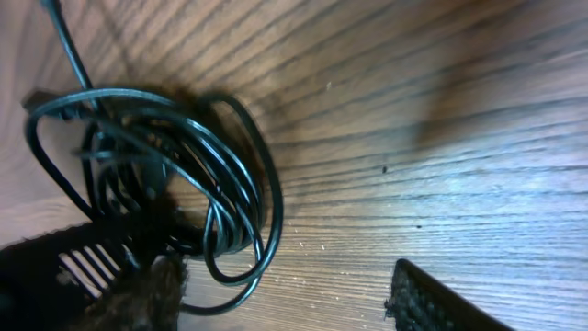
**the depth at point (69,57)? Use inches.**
Roughly 5.9 in

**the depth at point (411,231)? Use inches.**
Roughly 5.1 in

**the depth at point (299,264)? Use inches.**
Roughly 6.9 in

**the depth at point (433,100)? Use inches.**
Roughly 3.8 in

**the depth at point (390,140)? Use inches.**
Roughly 4.3 in

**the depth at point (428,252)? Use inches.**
Roughly 5.2 in

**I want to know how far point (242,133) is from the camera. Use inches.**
Roughly 5.4 in

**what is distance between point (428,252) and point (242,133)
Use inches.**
Roughly 3.9 in

